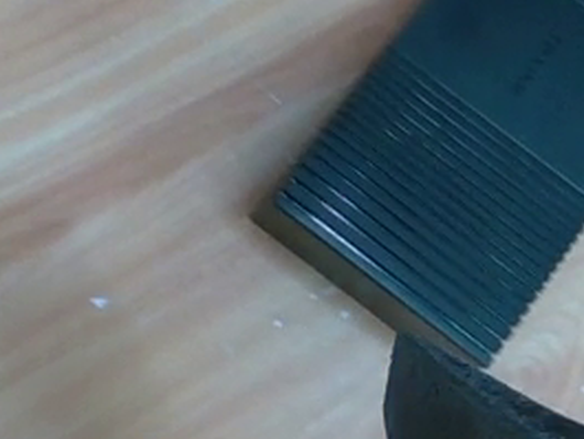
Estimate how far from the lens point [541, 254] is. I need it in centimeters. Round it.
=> Maybe 24 centimeters.
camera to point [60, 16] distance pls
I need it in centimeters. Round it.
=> About 25 centimeters.
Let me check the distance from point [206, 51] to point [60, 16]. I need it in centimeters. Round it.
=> About 4 centimeters.
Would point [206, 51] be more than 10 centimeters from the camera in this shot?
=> yep
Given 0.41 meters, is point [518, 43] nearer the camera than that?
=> yep
